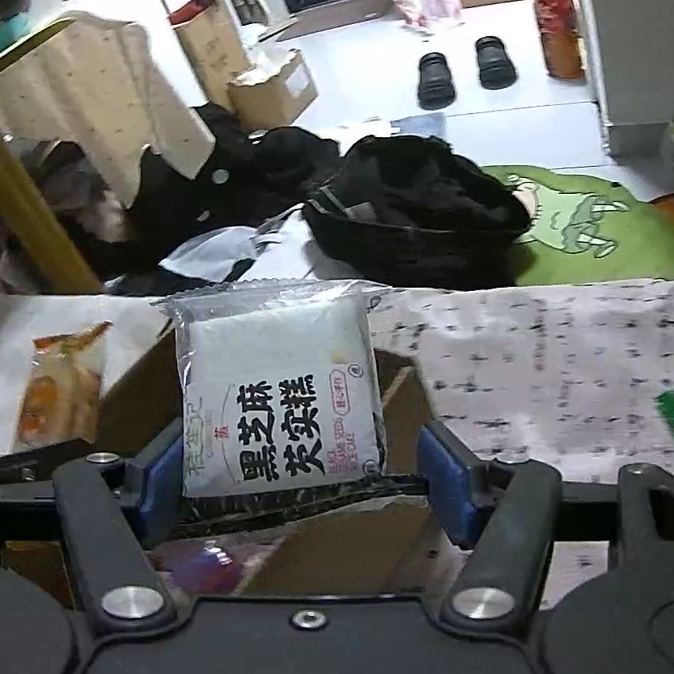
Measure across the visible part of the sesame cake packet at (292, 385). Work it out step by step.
True span ~ 4.1 cm
Edge pixels: (183, 395), (377, 378)
Span in the image = sqrt((377 - 183)**2 + (395 - 378)**2) = 195 px
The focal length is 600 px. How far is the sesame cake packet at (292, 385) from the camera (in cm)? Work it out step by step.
Depth = focal length * true span / span in the image = 600 * 4.1 / 195 = 12.6 cm
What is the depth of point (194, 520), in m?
0.115
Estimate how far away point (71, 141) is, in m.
1.297
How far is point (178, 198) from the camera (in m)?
1.385
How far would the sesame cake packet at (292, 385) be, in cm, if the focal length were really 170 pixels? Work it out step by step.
Depth = focal length * true span / span in the image = 170 * 4.1 / 195 = 3.6 cm
